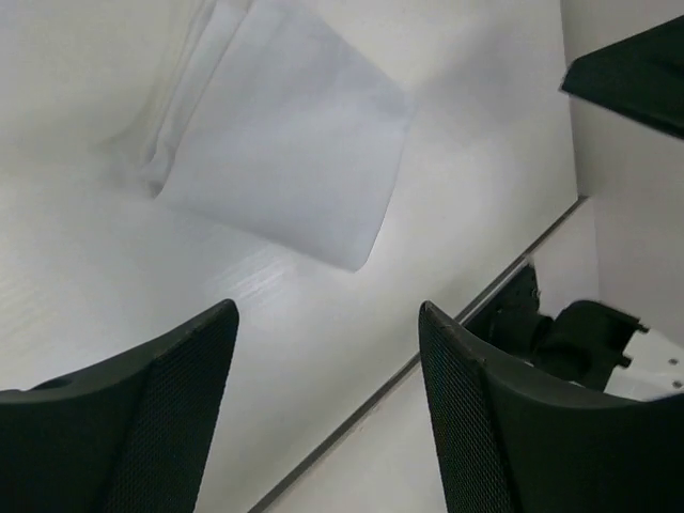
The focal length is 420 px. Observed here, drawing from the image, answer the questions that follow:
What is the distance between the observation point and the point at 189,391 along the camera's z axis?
104 millimetres

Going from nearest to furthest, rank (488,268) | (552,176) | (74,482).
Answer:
(74,482) → (488,268) → (552,176)

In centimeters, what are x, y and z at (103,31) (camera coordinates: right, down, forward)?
(-13.4, -12.8, 23.2)

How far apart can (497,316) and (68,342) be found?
437 mm

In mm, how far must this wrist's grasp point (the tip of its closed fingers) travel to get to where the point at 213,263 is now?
166

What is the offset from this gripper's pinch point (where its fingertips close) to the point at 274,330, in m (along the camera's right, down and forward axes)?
(-0.048, 0.039, 0.182)

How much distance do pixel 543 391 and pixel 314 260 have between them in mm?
280

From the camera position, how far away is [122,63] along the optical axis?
0.240 metres

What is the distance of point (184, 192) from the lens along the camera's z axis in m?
0.272

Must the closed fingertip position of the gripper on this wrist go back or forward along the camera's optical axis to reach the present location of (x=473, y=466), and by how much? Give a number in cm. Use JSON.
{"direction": "back", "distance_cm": 6.4}

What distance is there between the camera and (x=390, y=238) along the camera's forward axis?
39.8 centimetres

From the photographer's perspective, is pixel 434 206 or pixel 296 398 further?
pixel 434 206

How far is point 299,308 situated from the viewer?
0.344 m

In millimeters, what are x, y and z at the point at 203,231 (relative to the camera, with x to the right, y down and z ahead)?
(-94, -20, 284)

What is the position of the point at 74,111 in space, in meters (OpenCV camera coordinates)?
(-0.148, -0.082, 0.229)

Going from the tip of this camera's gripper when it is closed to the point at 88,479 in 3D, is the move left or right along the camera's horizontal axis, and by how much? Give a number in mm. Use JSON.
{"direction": "left", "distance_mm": 34}

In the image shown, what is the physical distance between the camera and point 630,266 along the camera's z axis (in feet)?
2.174

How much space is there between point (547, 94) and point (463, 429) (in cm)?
56.2

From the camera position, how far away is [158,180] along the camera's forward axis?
0.262m

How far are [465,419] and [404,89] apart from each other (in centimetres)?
34.6

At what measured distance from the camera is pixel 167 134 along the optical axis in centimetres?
26.1

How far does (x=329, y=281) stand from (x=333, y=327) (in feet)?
0.139

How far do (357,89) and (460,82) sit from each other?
0.458 feet

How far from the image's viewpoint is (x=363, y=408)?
0.409 m

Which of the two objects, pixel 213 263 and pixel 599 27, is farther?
pixel 599 27

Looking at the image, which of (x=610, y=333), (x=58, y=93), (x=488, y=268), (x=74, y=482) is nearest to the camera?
(x=74, y=482)

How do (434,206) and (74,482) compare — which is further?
(434,206)
